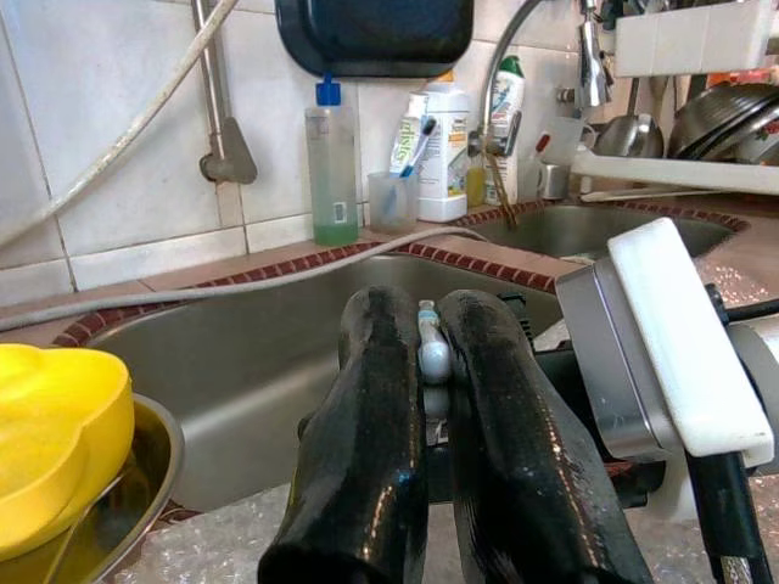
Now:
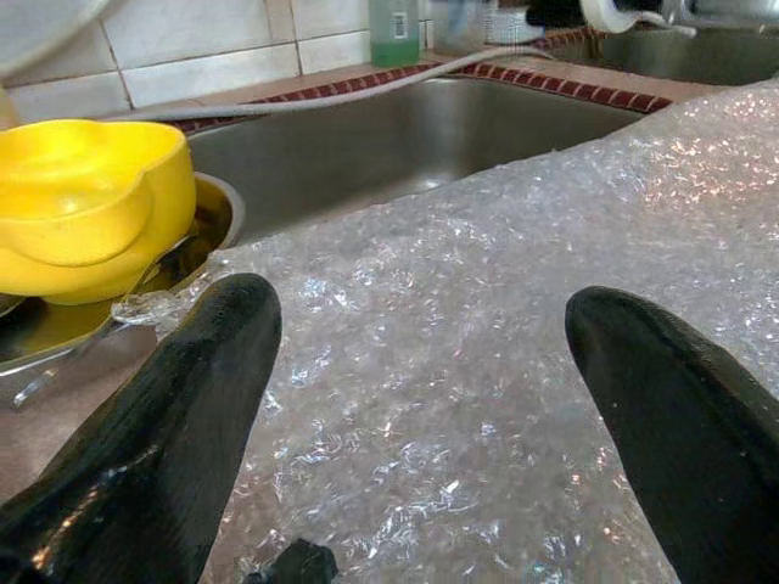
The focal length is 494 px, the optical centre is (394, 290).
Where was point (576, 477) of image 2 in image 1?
out of view
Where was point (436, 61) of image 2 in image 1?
[373, 240]
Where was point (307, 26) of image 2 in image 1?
[254, 212]
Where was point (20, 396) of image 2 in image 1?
out of view
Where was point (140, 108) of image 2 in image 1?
[84, 292]
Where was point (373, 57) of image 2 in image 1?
[316, 236]
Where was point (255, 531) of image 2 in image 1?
out of view
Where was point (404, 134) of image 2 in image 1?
[345, 306]
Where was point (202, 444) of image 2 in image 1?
on the gripper
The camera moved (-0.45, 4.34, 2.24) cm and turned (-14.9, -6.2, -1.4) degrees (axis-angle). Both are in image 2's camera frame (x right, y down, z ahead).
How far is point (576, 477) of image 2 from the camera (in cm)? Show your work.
Match in image 1: out of view, so can't triangulate
Estimated depth ≈ 11.4 cm
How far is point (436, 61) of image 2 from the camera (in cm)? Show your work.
Match in image 1: (373, 240)
Lens distortion: small
Without the rotation = (373, 240) rotated by (14.9, 6.2, 1.4) degrees = (430, 103)
Parallax in y = 103 - 61 = 42 px
Pixels from centre = 103 - 290 = -187 px
Depth = (focal length × move down - pixels from centre × move ahead) / parallax = (494 × 4.34 - (-187) × 2.24) / 42 = (2143.96 - (-418.88)) / 42 = 2562.84 / 42 = 61.0 cm
